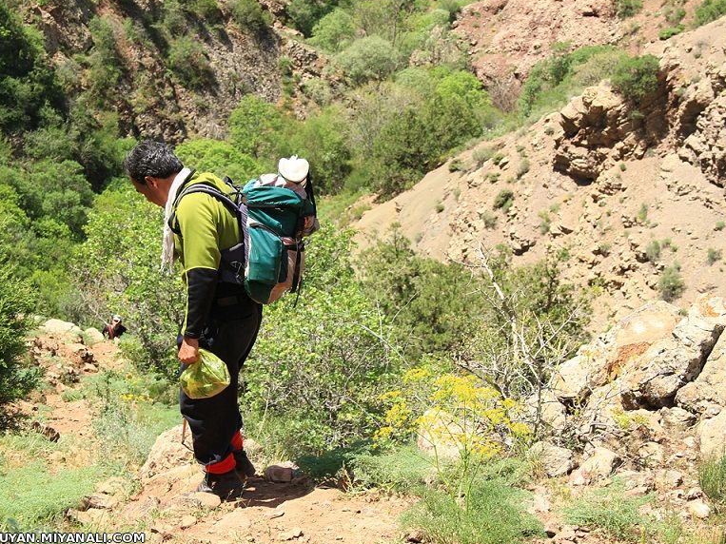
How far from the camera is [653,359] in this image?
4612 mm

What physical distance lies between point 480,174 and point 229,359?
1729 cm

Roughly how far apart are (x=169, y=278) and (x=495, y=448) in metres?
5.88

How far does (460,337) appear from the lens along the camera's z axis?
10.1m

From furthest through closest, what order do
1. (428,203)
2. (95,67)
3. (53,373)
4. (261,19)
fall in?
(261,19) > (95,67) > (428,203) > (53,373)

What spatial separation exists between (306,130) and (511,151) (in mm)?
17108

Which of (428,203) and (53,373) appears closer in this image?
(53,373)

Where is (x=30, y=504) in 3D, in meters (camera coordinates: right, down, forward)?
(-1.47, 1.03, 3.15)

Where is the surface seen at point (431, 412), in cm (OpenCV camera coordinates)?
(37, 75, 389)

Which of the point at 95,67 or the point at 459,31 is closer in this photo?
the point at 95,67

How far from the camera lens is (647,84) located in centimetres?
1521

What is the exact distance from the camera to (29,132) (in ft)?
90.6

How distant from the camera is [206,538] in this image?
3.10 m

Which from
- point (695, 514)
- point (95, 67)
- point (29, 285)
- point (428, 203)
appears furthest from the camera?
point (95, 67)

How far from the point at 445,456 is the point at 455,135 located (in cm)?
2366

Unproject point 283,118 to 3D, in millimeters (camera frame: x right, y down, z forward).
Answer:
(-4299, -8258, 38711)

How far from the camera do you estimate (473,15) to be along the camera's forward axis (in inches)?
1785

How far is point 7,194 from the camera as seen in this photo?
2192 cm

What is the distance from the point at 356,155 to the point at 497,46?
48.2ft

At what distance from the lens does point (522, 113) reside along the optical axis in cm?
2805

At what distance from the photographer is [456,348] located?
9405 millimetres

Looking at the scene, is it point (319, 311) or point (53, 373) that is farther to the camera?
point (53, 373)

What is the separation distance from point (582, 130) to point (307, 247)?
9.56 meters
